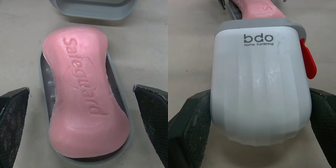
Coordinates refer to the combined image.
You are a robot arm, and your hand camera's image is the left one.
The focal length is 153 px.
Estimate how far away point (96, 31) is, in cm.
10.8
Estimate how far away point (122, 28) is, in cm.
14.1
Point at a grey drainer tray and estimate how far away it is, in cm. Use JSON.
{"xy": [44, 80], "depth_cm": 11.9}
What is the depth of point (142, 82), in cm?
11.8
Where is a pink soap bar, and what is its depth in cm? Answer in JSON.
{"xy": [82, 95], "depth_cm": 8.7}
